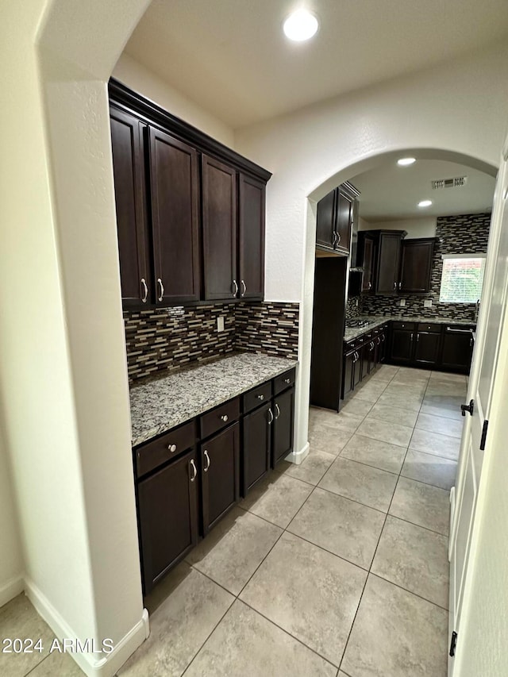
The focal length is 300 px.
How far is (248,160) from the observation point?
2193 mm

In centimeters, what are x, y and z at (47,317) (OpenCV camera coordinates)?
(-69, -7, 102)

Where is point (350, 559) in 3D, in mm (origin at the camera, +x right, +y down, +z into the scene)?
(570, 1310, 1803)

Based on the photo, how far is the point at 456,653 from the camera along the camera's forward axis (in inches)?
42.3

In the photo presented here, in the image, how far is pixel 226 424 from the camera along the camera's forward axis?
1840mm

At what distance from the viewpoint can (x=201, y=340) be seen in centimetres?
249

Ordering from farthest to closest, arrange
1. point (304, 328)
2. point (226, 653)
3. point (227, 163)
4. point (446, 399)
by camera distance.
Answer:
1. point (446, 399)
2. point (304, 328)
3. point (227, 163)
4. point (226, 653)

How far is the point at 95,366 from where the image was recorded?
1.04m

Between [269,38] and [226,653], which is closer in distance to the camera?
[226,653]

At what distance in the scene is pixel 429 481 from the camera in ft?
8.32

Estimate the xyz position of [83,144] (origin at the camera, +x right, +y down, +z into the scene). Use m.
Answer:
(-0.53, -0.61, 0.95)

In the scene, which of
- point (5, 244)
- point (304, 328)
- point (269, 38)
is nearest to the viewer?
point (5, 244)

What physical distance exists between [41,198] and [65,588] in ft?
5.06

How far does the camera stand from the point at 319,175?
2227 mm

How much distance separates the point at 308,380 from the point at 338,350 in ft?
3.54

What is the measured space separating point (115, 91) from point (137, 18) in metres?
0.57

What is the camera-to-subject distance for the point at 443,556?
6.02 ft

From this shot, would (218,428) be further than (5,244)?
Yes

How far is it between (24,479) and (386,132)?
110 inches

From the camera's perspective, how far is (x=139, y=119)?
151cm

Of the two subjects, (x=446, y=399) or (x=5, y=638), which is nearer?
(x=5, y=638)

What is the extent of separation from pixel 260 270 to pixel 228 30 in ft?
4.64

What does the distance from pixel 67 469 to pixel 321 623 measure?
138 cm
